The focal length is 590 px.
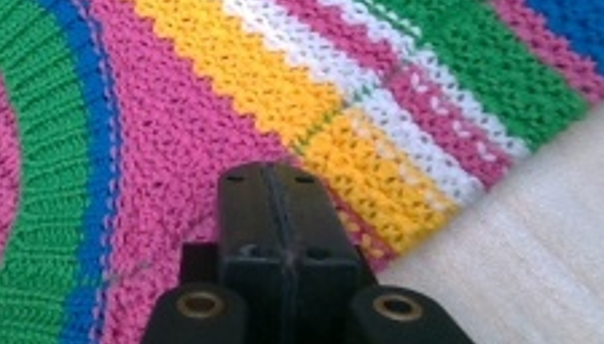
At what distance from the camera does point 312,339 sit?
0.073 metres

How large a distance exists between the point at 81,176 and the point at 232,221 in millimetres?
50

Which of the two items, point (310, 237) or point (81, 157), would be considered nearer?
point (310, 237)

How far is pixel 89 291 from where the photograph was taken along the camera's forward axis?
9.1 centimetres

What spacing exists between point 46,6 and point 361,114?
0.072 m

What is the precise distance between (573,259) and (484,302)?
18 mm

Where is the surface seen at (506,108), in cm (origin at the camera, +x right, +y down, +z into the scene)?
(3.7, -1.2, 11.6)

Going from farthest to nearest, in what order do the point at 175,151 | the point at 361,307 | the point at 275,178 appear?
the point at 175,151 → the point at 275,178 → the point at 361,307

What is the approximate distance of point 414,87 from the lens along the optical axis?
4.58 inches

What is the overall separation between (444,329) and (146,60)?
0.082m

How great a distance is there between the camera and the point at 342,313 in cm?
7.2

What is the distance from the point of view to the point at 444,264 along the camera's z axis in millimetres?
116

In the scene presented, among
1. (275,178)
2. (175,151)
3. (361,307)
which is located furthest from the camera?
(175,151)

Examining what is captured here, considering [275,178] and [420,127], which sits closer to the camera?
[275,178]

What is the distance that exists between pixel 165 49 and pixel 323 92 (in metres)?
0.034

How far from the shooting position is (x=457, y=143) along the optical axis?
114 millimetres

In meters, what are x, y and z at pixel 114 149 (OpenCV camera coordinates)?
(-0.038, -0.005, 0.113)

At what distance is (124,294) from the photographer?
90 millimetres

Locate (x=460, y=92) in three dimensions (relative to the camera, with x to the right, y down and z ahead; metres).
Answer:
(0.029, -0.015, 0.116)

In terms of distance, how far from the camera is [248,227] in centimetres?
7.6

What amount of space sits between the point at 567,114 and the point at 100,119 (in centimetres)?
8.9

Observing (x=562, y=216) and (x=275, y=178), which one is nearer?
(x=275, y=178)

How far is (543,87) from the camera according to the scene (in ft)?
0.382
